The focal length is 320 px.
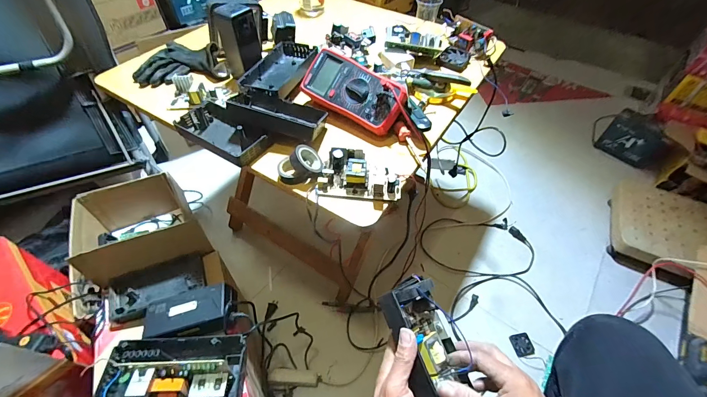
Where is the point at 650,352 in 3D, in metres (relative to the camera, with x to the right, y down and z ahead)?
(0.386, 0.201, 0.414)

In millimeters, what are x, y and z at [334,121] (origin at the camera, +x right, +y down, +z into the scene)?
(-33, -136, 560)

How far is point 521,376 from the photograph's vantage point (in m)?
0.34

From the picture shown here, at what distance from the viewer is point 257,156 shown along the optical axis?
1.654 feet

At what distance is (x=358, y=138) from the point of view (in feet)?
1.78

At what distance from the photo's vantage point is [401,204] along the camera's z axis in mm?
1052

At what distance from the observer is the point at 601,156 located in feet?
4.29

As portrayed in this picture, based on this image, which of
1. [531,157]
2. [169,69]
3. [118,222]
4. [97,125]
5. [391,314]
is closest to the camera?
[391,314]

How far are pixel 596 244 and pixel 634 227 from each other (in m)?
0.11

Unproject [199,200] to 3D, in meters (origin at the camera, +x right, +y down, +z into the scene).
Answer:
(-0.544, 0.006, 1.127)

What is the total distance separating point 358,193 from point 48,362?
61.3 cm

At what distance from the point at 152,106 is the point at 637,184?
4.828ft

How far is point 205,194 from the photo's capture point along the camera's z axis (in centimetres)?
113.4

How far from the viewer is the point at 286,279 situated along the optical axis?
3.169 ft

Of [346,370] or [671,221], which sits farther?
[671,221]

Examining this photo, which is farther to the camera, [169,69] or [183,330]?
[169,69]

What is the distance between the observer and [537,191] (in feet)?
3.91

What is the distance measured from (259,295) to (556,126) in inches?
57.08

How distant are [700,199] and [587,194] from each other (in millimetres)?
342

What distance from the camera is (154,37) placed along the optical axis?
3.802ft

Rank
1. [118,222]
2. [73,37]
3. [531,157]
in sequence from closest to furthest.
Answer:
[73,37], [118,222], [531,157]

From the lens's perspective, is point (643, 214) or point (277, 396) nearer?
point (277, 396)

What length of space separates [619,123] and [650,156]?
164 millimetres
